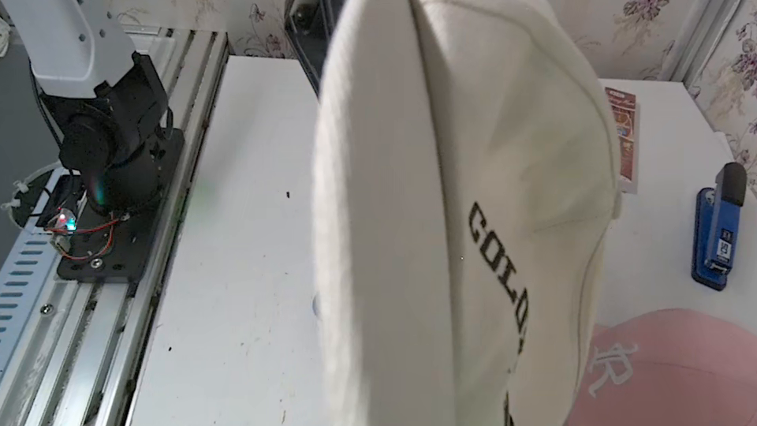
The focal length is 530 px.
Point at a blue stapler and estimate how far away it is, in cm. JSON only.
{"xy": [717, 201], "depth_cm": 62.6}
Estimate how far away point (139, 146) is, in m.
0.508
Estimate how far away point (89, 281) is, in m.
0.489
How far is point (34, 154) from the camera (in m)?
0.577
